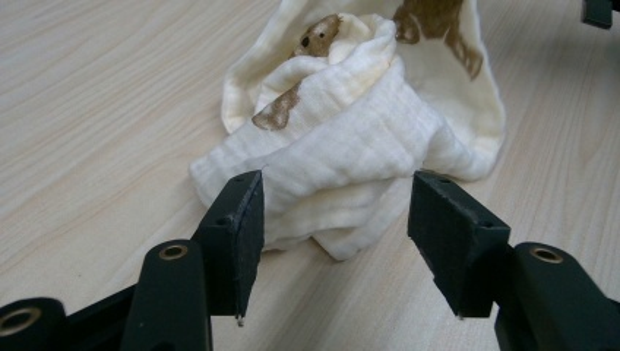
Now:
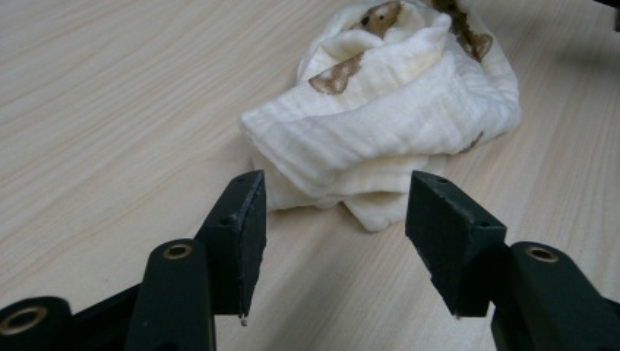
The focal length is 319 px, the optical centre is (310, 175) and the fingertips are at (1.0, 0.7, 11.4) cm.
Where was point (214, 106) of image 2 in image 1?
[188, 103]
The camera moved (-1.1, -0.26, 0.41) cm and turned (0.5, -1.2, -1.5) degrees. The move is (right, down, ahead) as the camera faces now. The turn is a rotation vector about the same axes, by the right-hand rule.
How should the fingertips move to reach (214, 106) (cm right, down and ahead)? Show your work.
In image 1: (188, 103)
Lens distortion: small
With the camera's turn undone = (188, 103) rotated by (-0.5, 1.2, 1.5) degrees = (198, 103)
Parallax in x = 198 − 214 = -16 px
Pixels from centre = 198 − 310 = -112 px
Depth = (focal length × move right − pixels from centre × move ahead) ÷ parallax = (319 × (-1.1) − (-112) × 0.41) ÷ (-16) = (-350.9 − (-45.92)) ÷ (-16) = -304.98 ÷ (-16) = 19.1 cm
Right of the camera = (x − centre x) × depth ÷ focal length = (214 − 310) × 19.1 ÷ 319 = -5.7 cm
Down from the camera = (y − centre y) × depth ÷ focal length = (106 − 175) × 19.1 ÷ 319 = -4.1 cm
From the fingertips = (right, down, depth) − fingertips = (-5.7, -4.1, 19.1) − (1.0, 0.7, 11.4) = (-6.7, -4.8, 7.7) cm
Between the fingers? no
